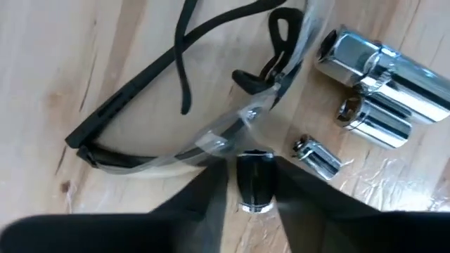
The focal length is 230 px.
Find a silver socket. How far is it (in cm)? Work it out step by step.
Pixel: (364, 64)
Edge pixels: (375, 98), (399, 52)
Size in the image = sqrt((399 - 375)^2 + (98 - 52)^2) = 52 px
Physical size ≈ 1.9 cm
Distance from the camera = focal length * physical size / size in the image = 230 * 1.9 / 52 = 8.4 cm
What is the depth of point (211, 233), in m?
0.06
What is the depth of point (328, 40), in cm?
9.1
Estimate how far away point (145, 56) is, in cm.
9.5
